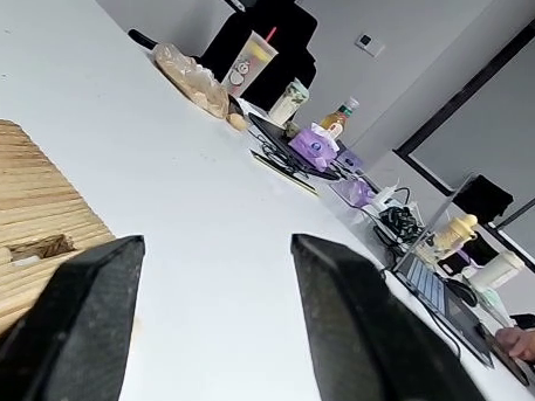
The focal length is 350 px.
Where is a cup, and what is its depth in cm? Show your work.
Location: (256, 54)
Edges: (236, 58), (258, 75)
Apparent span = √((258 − 236)² + (75 − 58)²) = 28 px
Real span ≈ 6.7 cm
Depth = focal length × real span / apparent span = 350 × 6.7 / 28 = 83.8 cm
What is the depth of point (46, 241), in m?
0.170
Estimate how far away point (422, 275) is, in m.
0.693
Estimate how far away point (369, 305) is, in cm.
6.6
